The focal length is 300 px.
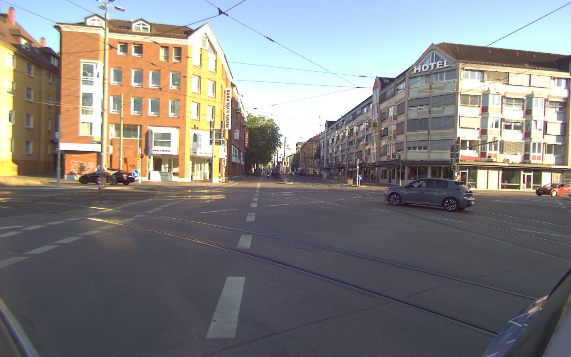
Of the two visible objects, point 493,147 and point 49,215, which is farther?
point 493,147

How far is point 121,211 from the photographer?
9566 millimetres

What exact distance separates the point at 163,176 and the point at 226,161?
45.9 ft

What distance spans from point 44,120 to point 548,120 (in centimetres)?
7022

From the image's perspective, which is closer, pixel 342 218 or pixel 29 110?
pixel 342 218

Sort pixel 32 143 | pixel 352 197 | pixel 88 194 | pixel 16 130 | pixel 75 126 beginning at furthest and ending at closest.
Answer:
pixel 32 143 → pixel 16 130 → pixel 75 126 → pixel 352 197 → pixel 88 194

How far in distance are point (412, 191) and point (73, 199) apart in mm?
15322

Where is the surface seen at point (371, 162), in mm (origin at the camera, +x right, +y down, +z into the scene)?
(17062, -2221, 56263)

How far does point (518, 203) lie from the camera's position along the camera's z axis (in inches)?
669

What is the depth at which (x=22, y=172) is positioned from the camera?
37593 millimetres

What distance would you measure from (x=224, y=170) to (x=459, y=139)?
108ft

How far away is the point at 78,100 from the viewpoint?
110ft

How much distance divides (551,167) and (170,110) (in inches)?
2058

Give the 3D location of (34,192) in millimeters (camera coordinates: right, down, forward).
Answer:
(-12845, 861, 15340)

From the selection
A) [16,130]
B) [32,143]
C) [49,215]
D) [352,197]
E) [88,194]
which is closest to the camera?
[49,215]

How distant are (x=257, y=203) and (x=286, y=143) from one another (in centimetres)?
3211

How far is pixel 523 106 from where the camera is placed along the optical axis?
40.8m

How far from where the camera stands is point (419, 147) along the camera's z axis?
42.6 metres

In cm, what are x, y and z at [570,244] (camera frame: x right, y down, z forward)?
(673, 155, 687)

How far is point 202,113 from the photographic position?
124 feet

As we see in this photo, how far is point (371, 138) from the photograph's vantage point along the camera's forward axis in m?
60.7

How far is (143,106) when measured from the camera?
35429 mm

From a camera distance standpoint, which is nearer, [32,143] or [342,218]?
[342,218]
